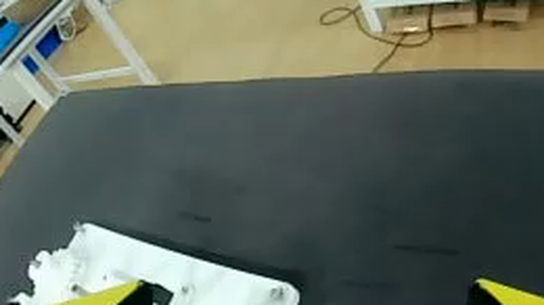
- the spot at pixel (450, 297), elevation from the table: 0.0 inches
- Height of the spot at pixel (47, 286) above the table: 1.0 inches
